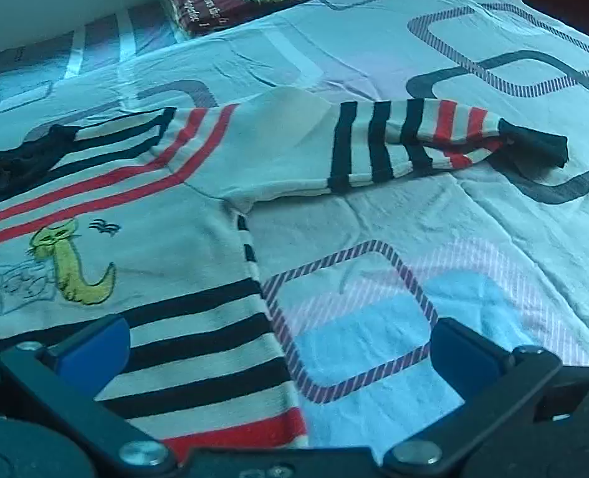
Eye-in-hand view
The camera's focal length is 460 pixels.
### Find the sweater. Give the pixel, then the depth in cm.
x=45, y=237, 37.8 cm

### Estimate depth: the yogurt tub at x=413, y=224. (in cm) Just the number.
Not in view.

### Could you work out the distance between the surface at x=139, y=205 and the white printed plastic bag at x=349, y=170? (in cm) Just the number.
Not in frame.

